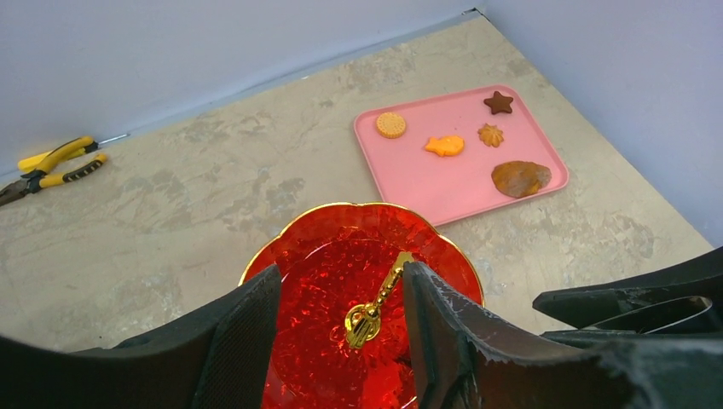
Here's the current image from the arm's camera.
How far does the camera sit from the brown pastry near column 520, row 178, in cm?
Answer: 56.6 cm
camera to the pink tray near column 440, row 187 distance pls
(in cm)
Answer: 55.5 cm
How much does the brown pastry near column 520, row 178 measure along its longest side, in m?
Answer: 0.093 m
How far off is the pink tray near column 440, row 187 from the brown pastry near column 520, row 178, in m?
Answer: 0.128 m
